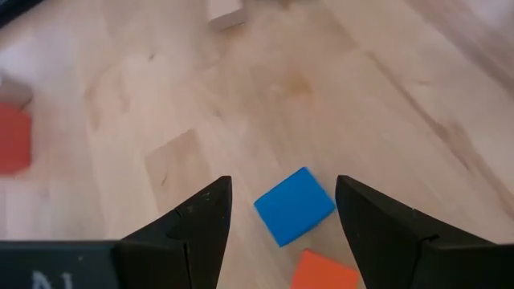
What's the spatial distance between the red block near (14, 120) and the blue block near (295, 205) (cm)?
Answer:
27.3 cm.
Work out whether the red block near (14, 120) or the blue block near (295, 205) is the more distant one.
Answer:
The red block.
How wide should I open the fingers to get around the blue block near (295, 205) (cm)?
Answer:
3.6 cm.
